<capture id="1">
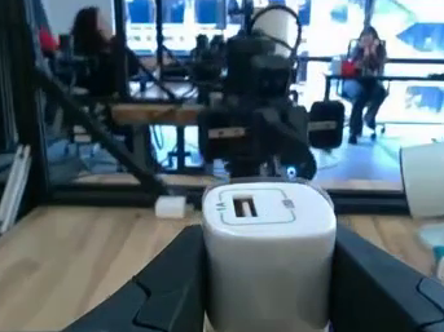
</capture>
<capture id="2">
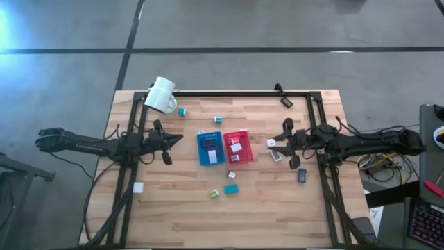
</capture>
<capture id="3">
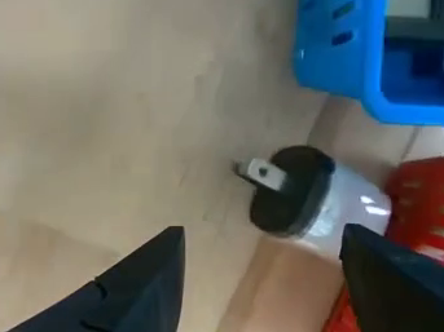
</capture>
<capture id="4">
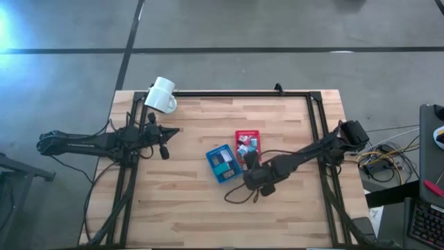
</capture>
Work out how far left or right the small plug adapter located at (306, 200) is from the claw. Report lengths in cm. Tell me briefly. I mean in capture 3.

Roughly 1.2 centimetres to the right for the small plug adapter located at (306, 200).

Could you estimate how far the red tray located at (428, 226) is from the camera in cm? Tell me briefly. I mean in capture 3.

About 13.9 centimetres.

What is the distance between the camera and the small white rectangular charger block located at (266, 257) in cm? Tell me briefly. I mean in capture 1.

Around 9.0 centimetres.

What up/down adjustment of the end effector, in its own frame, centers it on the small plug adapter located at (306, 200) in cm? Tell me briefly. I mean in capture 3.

Should be 0.3 centimetres up.

